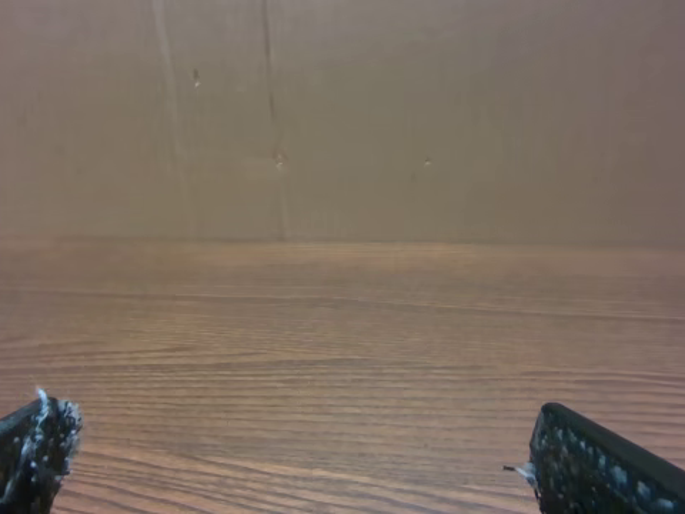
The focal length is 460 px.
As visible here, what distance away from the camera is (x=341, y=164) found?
0.605 m

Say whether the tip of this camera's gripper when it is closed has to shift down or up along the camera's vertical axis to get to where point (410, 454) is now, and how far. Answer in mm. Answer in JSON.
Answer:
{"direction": "down", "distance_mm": 99}

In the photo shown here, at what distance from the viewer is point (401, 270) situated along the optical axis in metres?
0.559

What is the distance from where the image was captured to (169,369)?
40.5cm

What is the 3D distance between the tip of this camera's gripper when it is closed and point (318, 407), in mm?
276

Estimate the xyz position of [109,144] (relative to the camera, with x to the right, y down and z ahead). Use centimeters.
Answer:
(-33.2, -16.0, 63.3)

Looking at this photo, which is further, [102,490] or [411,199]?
[411,199]

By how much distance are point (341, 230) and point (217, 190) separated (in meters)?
0.183

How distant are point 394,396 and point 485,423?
69 millimetres

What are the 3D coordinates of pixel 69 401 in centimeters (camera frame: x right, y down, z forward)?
(-22.7, 12.0, 36.7)

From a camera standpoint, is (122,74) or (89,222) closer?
(122,74)

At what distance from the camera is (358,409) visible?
13.99 inches

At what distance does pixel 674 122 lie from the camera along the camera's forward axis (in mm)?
540

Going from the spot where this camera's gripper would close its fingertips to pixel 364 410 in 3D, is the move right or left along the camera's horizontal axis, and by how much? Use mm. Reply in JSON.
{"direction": "right", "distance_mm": 23}

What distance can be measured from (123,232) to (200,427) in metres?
0.446

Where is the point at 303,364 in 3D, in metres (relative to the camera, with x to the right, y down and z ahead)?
(-0.035, 0.094, 0.405)

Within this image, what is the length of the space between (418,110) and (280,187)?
205 mm

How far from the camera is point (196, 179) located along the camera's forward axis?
0.638 metres

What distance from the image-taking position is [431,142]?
1.904 feet

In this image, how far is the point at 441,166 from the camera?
0.591 m

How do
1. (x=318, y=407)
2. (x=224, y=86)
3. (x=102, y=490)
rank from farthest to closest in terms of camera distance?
(x=224, y=86) > (x=318, y=407) > (x=102, y=490)

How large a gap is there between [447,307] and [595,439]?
0.410m

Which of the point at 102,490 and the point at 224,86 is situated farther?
the point at 224,86

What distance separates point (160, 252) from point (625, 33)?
2.026 feet

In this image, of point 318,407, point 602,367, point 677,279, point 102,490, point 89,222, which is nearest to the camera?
point 102,490

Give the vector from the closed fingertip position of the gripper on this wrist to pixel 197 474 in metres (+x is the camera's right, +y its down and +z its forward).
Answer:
(-0.090, 0.112, 0.209)

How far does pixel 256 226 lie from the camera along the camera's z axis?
0.655 m
